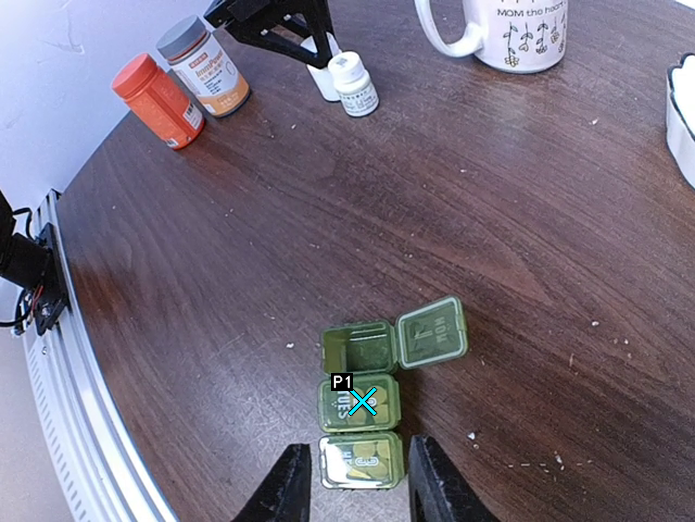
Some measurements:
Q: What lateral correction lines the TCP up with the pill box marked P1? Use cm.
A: 0.3 to the right
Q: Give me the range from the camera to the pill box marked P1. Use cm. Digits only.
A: 17.2
